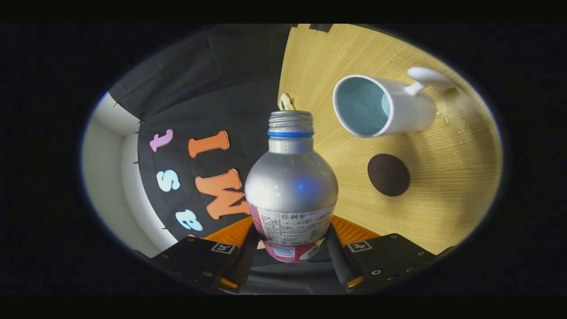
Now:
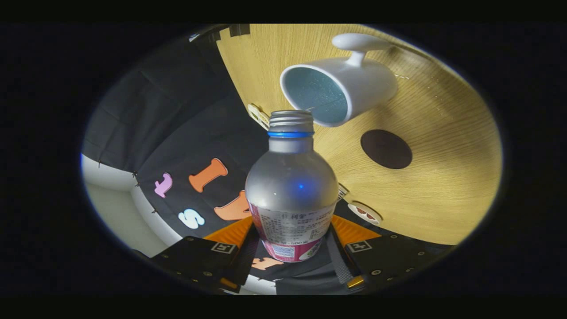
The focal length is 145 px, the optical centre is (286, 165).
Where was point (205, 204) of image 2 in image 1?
[189, 170]
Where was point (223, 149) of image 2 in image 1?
[235, 126]
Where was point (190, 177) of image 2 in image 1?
[191, 140]
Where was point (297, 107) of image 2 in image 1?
[336, 111]
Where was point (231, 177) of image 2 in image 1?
[229, 153]
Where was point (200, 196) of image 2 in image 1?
[189, 162]
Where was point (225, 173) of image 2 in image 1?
[225, 147]
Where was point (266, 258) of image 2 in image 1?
hidden
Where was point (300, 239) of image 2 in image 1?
moved
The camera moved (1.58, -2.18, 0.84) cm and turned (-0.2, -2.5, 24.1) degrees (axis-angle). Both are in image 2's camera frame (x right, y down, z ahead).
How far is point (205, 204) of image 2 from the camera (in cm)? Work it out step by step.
Same point in image 1: (189, 170)
Lens distortion: too large to triangulate
Depth ≈ 62.6 cm
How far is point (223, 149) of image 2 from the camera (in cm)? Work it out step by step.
Same point in image 1: (235, 126)
Lens distortion: too large to triangulate
Depth ≈ 64.6 cm
